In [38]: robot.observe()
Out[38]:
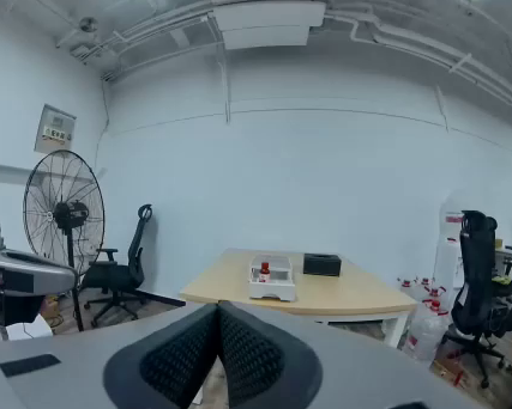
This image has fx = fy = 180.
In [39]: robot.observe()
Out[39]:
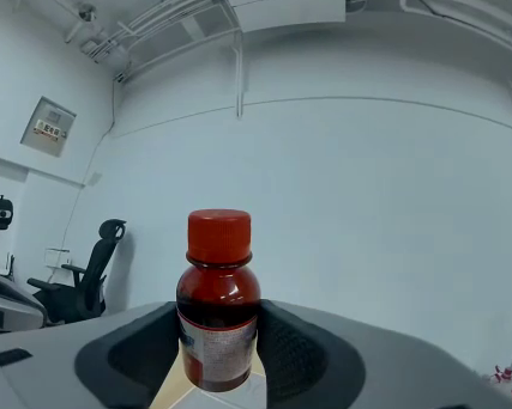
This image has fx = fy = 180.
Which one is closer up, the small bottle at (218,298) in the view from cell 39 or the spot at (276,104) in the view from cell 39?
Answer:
small bottle at (218,298) in the view from cell 39
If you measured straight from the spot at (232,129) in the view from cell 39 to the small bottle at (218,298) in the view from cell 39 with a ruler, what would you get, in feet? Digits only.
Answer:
4.2
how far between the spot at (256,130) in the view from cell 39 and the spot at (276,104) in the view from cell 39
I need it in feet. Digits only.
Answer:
0.8
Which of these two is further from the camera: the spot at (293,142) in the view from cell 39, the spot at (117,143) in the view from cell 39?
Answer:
spot at (117,143) in the view from cell 39
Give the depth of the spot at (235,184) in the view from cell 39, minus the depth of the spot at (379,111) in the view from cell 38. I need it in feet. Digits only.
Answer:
-1.7
